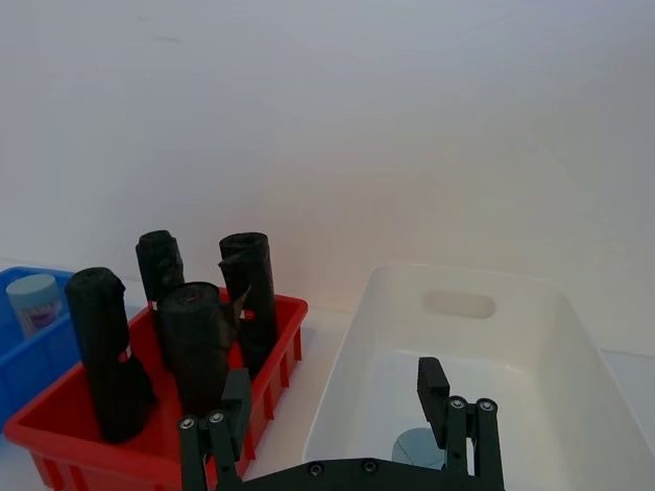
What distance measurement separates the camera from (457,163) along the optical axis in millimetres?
455

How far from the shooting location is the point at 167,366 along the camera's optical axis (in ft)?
1.499

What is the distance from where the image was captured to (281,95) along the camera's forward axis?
1.555 ft

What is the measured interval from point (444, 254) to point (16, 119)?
0.634 metres

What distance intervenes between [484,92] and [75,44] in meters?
0.498

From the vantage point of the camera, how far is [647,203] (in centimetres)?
42.1

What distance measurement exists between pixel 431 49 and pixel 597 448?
376mm

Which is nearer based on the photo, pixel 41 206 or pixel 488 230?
pixel 488 230

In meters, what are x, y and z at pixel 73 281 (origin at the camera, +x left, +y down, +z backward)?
(0.200, 0.029, -0.320)

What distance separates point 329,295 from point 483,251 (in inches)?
8.51

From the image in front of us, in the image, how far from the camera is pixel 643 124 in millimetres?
391

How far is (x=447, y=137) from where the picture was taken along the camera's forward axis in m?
0.445

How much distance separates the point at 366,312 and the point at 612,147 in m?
0.295

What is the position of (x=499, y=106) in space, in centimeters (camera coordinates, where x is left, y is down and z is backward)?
(-17.5, -14.1, -41.7)

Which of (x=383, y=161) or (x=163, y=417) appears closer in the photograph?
(x=163, y=417)

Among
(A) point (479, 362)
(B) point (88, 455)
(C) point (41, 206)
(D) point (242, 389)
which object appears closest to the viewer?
(D) point (242, 389)

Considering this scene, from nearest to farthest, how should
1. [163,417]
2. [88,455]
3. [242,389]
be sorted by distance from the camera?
1. [242,389]
2. [88,455]
3. [163,417]

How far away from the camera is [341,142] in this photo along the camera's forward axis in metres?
0.480

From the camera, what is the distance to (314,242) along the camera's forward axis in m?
0.552

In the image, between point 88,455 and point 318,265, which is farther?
point 318,265

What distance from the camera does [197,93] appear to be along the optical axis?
500 millimetres

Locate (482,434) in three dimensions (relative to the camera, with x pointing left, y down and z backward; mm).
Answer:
(-51, 62, -133)

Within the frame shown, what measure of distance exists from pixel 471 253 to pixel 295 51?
12.23 inches
